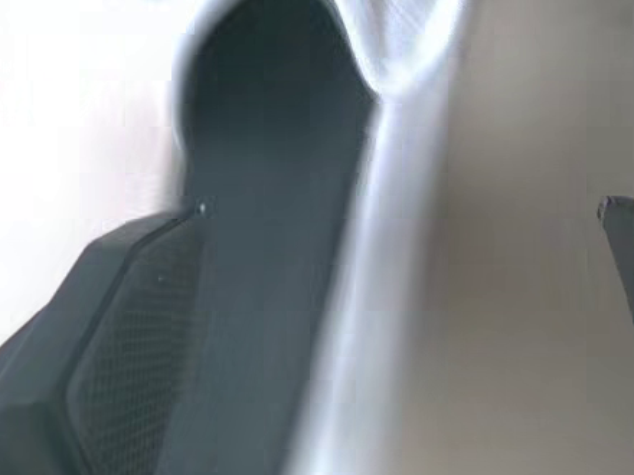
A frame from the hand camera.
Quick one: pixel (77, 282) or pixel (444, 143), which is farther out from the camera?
pixel (444, 143)
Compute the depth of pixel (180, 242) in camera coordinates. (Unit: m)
about 0.087 meters
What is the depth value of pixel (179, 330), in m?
about 0.087 meters
